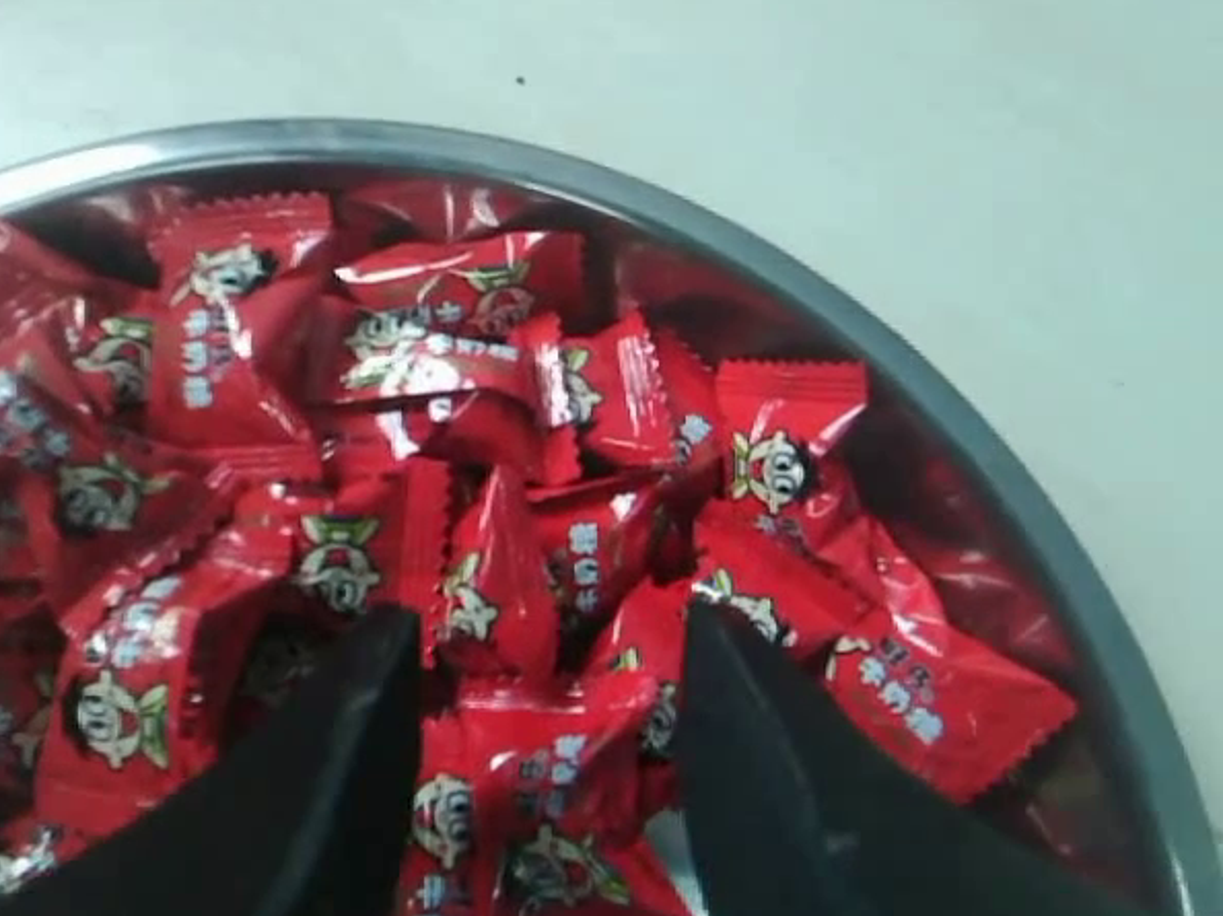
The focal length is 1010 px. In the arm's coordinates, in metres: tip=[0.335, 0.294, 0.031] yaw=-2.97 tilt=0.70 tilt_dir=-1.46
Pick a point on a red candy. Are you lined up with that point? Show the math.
Red candy: pixel (493, 618)
Spot straight below the gripper: (541, 692)
Error right in the picture ≈ -0.008 m
Error up in the picture ≈ 0.009 m
Picture right, in the arm's axes = (cos(yaw), sin(yaw)) = (cos(-2.97), sin(-2.97)) = (-0.985, -0.171)
Picture up, in the arm's axes = (-sin(yaw), cos(yaw)) = (0.171, -0.985)
Move = error right * picture right + error up * picture up = -0.008 * (-0.985, -0.171) + 0.009 * (0.171, -0.985) = (0.009, -0.007) m
Goal = tip + move = (0.335, 0.294) + (0.009, -0.007) = (0.344, 0.287) m
Distance to move = sqrt(0.009^2 + (-0.007)^2) = 0.011 m
Lined up (within 0.02 m)? 0.011 < 0.02, so yes
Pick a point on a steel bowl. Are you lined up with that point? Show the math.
Steel bowl: pixel (1106, 797)
Spot straight below the gripper: (541, 692)
Error right in the picture ≈ 0.078 m
Error up in the picture ≈ -0.013 m
Picture right, in the arm's axes = (cos(yaw), sin(yaw)) = (cos(-2.97), sin(-2.97)) = (-0.985, -0.171)
Picture up, in the arm's axes = (-sin(yaw), cos(yaw)) = (0.171, -0.985)
Move = error right * picture right + error up * picture up = 0.078 * (-0.985, -0.171) + (-0.013) * (0.171, -0.985) = (-0.079, -0.001) m
Goal = tip + move = (0.335, 0.294) + (-0.079, -0.001) = (0.256, 0.293) m
Distance to move = sqrt((-0.079)^2 + (-0.001)^2) = 0.079 m
Lined up (within 0.02 m)? 0.079 >= 0.02, so no
